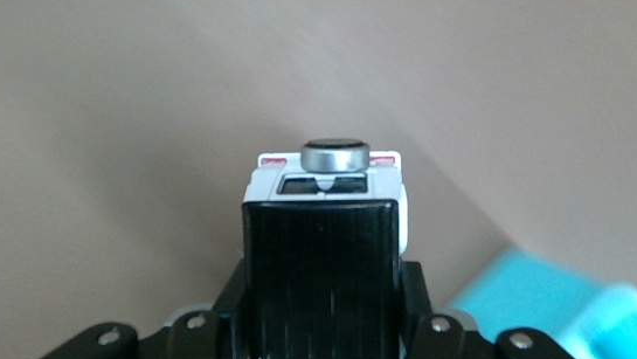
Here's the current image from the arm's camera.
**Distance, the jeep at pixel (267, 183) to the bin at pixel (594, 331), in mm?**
167 millimeters

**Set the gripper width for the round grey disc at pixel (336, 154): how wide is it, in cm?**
1.1 centimeters

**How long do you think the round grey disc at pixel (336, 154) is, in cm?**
2.0 centimeters

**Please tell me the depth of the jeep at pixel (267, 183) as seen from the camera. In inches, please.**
5.1 inches

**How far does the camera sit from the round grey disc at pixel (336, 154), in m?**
0.131 meters

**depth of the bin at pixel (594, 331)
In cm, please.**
20.0 centimeters

